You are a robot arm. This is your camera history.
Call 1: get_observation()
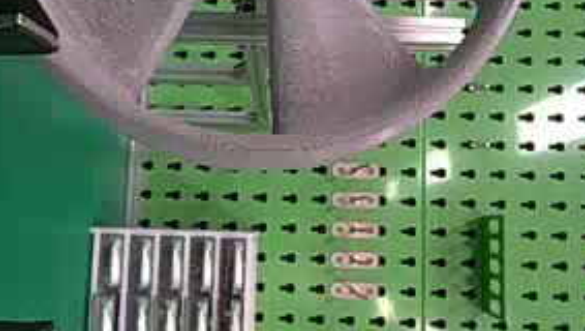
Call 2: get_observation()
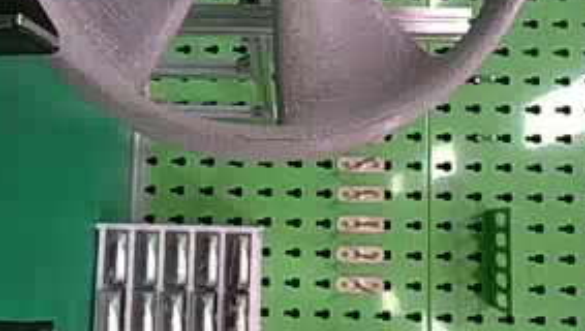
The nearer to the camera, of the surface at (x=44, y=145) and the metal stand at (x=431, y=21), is the metal stand at (x=431, y=21).
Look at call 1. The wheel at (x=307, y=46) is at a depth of 9.4 in.
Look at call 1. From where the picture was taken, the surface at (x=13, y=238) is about 16.6 in away.
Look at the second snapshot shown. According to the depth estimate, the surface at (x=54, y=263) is 19.3 in from the camera.
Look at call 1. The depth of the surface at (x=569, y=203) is 30.3 in.
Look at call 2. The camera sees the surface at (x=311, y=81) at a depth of 9.3 in.
